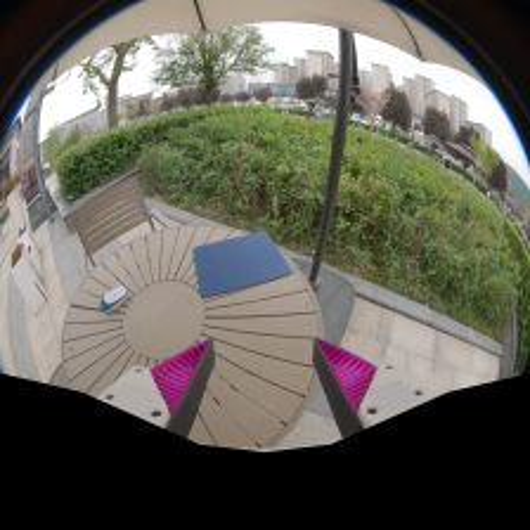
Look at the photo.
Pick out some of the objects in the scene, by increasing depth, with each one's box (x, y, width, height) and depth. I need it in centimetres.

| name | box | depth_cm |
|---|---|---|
| teal and white brush | [99, 286, 29, 26] | 45.1 |
| blue rectangular board | [194, 232, 97, 66] | 58.7 |
| brown slatted chair | [73, 173, 83, 92] | 92.8 |

